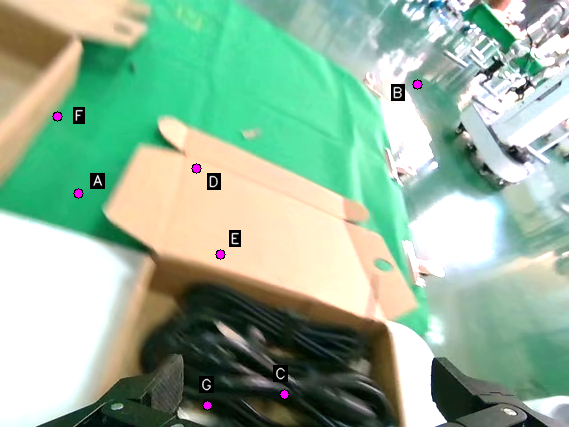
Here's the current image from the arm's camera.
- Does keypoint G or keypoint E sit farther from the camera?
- Keypoint E.
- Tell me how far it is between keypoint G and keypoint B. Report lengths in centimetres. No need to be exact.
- About 412 cm.
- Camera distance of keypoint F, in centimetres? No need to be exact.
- About 35 cm.
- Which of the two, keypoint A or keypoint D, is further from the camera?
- Keypoint D.
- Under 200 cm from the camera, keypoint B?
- Nope.
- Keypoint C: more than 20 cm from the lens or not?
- Yep.
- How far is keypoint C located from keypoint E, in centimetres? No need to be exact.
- About 12 cm.
